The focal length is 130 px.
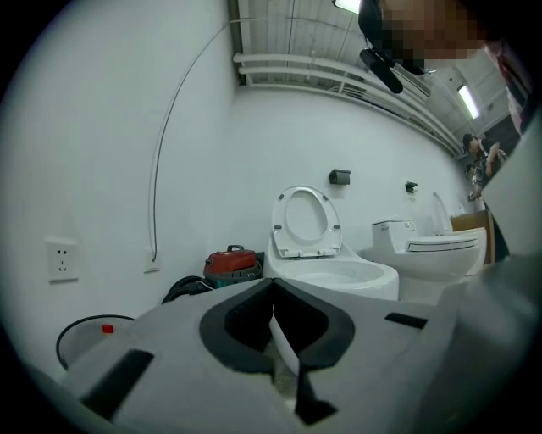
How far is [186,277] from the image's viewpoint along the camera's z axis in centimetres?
57.6

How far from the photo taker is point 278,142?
1.144 metres

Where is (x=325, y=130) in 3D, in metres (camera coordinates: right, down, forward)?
(0.602, -0.942, 1.197)

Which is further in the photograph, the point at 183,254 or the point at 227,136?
the point at 227,136

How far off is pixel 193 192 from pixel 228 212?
34.9 cm

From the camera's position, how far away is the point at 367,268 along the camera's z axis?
37.9 cm

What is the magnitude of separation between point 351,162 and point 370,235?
2.467ft

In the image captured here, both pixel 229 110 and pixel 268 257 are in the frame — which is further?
pixel 229 110

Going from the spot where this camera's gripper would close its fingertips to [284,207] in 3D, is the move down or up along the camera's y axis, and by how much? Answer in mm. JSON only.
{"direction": "up", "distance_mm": 101}

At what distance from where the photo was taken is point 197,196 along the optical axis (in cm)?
75.1

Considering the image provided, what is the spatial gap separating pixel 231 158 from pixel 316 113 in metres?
1.165

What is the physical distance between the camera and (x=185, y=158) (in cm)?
59.0

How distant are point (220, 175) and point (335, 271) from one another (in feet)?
3.614

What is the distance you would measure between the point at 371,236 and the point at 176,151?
5.163 ft

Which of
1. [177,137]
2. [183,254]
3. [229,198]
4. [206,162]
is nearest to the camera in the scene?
[177,137]

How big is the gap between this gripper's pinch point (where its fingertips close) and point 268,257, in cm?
40.7

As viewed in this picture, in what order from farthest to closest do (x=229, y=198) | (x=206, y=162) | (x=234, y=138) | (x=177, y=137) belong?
(x=234, y=138) > (x=229, y=198) > (x=206, y=162) > (x=177, y=137)

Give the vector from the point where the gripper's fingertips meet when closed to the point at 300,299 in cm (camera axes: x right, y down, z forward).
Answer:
(1.1, 0.1, -3.7)

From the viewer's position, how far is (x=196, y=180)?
730 millimetres

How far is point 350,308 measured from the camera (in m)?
0.055

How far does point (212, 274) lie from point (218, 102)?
1.346 metres

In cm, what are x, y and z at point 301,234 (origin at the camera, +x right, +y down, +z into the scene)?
(15.4, 9.1, 62.3)

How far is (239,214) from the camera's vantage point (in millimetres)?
1009

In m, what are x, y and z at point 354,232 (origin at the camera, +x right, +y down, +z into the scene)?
(0.739, 0.147, 1.015)

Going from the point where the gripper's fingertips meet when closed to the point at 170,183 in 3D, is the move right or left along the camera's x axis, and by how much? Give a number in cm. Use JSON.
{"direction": "left", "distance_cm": 47.4}

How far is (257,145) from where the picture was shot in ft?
3.715

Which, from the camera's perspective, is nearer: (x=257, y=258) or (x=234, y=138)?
(x=257, y=258)
